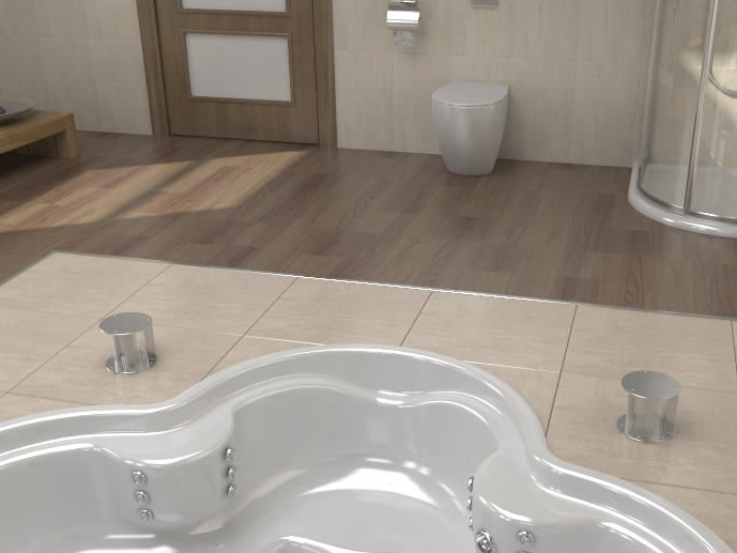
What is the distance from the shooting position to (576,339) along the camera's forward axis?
293 centimetres

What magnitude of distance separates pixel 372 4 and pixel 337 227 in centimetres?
139

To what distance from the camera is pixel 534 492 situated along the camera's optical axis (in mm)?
2282

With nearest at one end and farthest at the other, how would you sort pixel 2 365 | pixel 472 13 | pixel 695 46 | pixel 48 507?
pixel 48 507 < pixel 2 365 < pixel 695 46 < pixel 472 13

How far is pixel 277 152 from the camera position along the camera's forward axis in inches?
197

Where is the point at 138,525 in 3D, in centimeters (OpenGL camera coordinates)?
(-64, -69, -262)

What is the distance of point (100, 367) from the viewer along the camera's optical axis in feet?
9.30

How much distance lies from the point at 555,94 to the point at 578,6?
0.42 m

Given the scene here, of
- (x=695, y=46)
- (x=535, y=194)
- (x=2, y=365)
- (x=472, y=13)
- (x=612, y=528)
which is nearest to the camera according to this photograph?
(x=612, y=528)

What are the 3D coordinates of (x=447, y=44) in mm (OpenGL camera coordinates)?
(389, 1131, -4690)

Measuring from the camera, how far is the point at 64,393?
2699 millimetres

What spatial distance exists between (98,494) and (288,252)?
4.42 ft

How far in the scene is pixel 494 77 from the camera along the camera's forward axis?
4.68 meters

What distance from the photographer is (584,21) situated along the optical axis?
14.6 ft

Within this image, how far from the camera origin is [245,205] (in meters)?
4.20

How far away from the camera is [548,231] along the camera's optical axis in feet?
12.6

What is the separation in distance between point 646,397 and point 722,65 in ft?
5.82

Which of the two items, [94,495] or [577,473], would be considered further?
[94,495]

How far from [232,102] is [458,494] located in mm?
3020

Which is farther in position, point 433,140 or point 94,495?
point 433,140

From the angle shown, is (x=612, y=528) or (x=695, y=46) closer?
(x=612, y=528)

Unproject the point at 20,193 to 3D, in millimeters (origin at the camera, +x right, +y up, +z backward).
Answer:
(-1578, 376, -4423)

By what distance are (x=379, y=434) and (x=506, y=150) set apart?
2.30 metres
